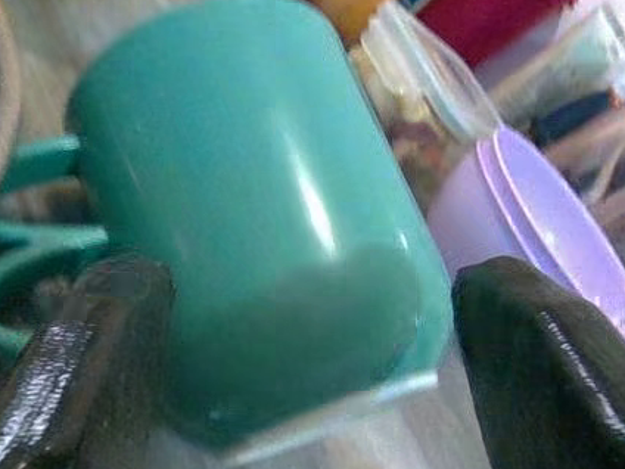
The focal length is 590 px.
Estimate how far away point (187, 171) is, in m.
0.123
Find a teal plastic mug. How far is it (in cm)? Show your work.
Location: (232, 158)
Edge pixels: (111, 47), (258, 430)
Size in pixels = √((258 − 111)² + (430 − 47)²) = 410 px
Physical size ≈ 9.1 cm
Distance = focal length × physical size ÷ size in pixels = 590 × 9.1 ÷ 410 = 13.1 cm
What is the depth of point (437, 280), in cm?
12.8
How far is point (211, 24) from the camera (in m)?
0.135
